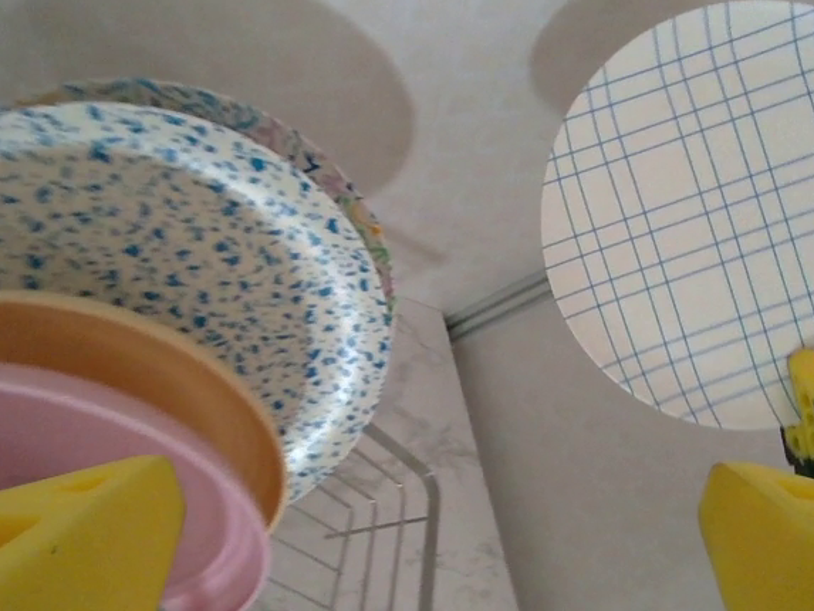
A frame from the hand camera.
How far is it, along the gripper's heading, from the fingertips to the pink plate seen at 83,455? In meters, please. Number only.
0.097
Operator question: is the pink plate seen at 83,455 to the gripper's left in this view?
yes
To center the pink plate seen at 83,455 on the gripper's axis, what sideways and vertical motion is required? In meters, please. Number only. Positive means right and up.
-0.147, -0.088
